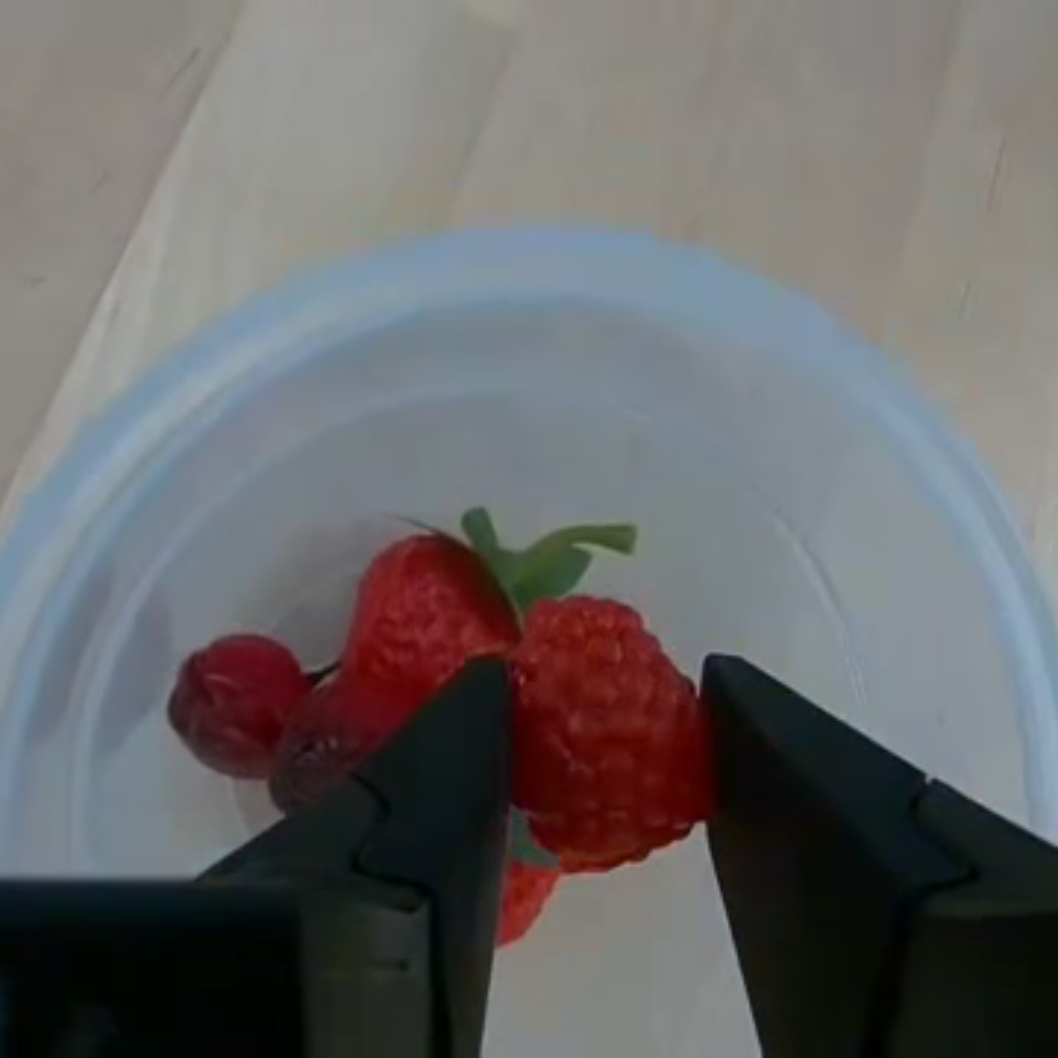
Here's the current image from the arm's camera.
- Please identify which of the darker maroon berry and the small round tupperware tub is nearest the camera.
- The darker maroon berry
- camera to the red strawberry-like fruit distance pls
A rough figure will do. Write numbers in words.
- Thirteen centimetres
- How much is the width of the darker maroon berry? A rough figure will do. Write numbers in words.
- Two centimetres
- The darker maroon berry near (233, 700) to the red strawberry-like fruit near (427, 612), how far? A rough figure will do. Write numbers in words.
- Three centimetres
